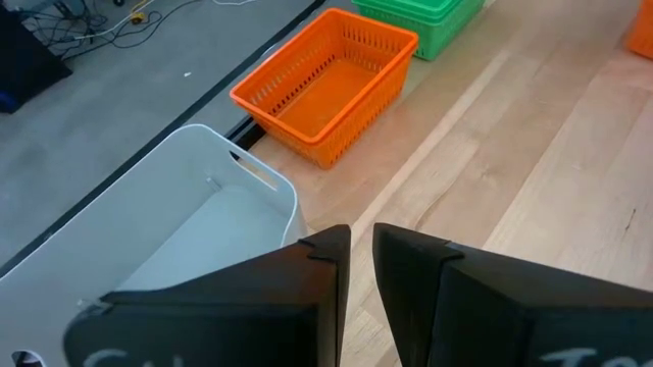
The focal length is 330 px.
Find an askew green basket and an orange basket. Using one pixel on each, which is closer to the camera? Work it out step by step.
Askew green basket: pixel (436, 21), depth ≈ 33.5 cm
Orange basket: pixel (324, 85), depth ≈ 37.9 cm
Depths: 33.5 < 37.9
Answer: askew green basket
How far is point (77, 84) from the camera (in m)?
1.85
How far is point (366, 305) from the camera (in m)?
0.25
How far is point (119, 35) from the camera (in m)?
2.10
